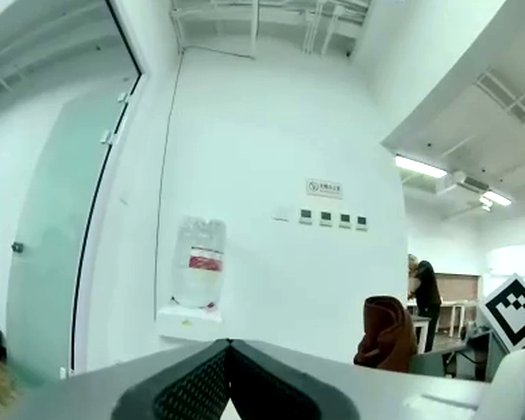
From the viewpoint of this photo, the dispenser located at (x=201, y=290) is 0.9 meters away.
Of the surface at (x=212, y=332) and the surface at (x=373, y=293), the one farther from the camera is the surface at (x=373, y=293).
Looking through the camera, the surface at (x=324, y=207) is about 1.3 meters away.
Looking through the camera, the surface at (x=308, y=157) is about 1.4 meters away.
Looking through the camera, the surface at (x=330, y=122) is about 1.6 meters away.
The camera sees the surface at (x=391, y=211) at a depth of 1.4 meters.
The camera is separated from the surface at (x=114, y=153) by 1.0 meters.
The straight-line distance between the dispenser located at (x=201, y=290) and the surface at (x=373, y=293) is 1.1 meters.
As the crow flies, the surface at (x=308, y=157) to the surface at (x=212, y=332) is 1.2 meters.
